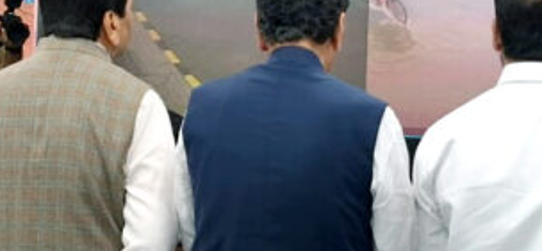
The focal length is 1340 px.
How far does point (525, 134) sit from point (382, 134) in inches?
10.7

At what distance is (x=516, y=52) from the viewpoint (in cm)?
256

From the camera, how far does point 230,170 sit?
8.44 ft

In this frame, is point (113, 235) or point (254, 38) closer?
point (113, 235)

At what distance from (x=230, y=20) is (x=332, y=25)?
190 cm

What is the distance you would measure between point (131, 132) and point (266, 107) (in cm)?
29

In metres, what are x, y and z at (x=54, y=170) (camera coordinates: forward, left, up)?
(2.64, 0.42, -0.09)

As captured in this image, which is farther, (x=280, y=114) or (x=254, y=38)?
(x=254, y=38)

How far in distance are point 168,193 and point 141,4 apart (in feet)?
6.57

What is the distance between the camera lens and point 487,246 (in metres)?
2.46

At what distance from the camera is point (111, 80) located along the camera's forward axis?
2.68 metres

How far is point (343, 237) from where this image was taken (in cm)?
255

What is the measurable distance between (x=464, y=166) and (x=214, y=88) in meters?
0.52

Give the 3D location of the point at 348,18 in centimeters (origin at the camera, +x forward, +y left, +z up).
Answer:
(439, -26, 35)

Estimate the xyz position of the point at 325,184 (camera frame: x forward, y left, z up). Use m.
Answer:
(2.53, -0.10, -0.11)

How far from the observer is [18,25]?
4371 millimetres

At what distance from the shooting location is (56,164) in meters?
2.64

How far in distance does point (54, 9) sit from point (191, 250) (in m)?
0.57

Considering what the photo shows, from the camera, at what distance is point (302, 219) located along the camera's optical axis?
2536mm

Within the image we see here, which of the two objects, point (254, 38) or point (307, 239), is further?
point (254, 38)

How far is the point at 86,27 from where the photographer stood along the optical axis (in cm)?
275
